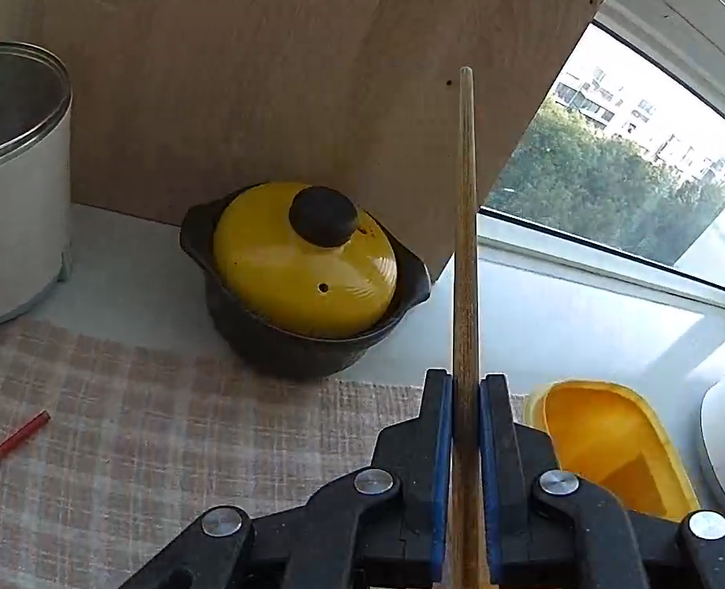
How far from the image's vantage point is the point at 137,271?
391mm

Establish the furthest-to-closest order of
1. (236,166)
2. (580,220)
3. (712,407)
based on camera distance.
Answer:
(580,220), (712,407), (236,166)

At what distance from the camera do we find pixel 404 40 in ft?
1.131

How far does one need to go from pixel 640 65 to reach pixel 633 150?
0.131m

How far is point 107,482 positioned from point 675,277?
34.80 inches

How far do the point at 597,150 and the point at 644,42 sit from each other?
0.178 meters

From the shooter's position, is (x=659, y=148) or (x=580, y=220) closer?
(x=659, y=148)

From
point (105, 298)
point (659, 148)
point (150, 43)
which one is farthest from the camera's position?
point (659, 148)

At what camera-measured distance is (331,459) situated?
344mm

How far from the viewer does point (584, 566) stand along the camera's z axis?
58 millimetres

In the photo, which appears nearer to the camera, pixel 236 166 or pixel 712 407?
pixel 236 166

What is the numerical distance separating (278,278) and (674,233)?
677mm

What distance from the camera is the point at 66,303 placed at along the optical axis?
340 mm

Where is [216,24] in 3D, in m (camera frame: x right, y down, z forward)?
(-0.121, -0.199, 0.319)

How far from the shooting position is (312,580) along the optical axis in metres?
0.061

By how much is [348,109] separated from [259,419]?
25.3 centimetres

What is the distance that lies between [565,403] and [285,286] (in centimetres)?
19.9

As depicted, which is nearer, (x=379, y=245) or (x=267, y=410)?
(x=267, y=410)

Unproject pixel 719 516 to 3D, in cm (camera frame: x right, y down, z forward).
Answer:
(5.6, 3.8, 5.8)

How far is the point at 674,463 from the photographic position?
0.262m

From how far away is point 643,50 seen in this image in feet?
1.401

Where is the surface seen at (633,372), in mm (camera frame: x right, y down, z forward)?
(343, 106, 550)

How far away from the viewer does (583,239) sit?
2.218 ft
